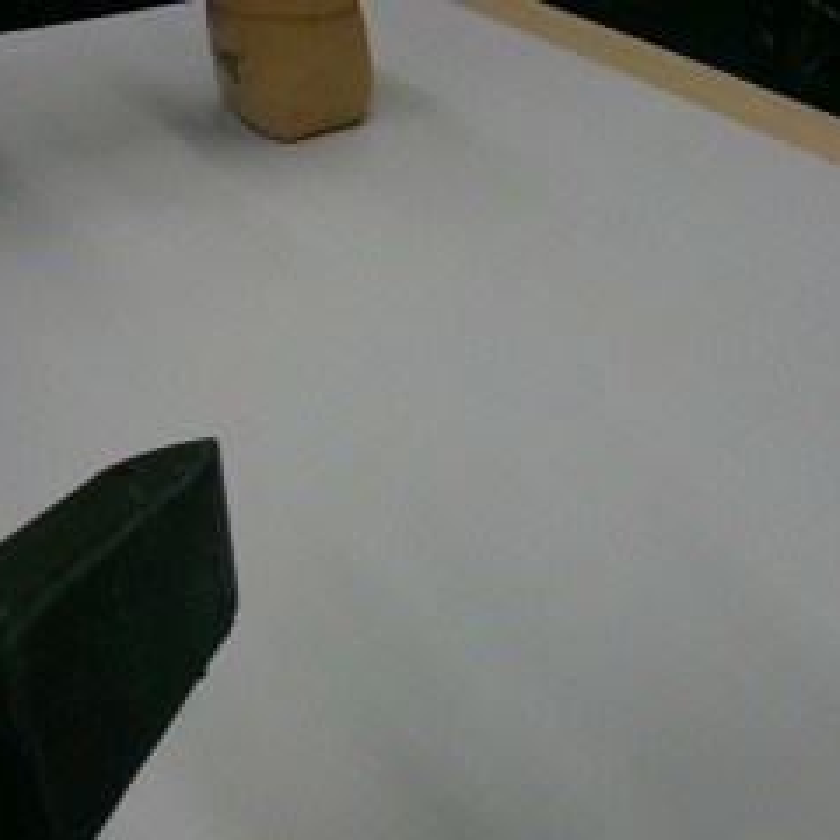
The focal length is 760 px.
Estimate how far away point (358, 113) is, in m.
0.383
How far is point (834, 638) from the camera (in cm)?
19.0
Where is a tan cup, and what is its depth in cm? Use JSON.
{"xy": [292, 43], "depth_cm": 34.1}
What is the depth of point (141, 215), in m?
0.317
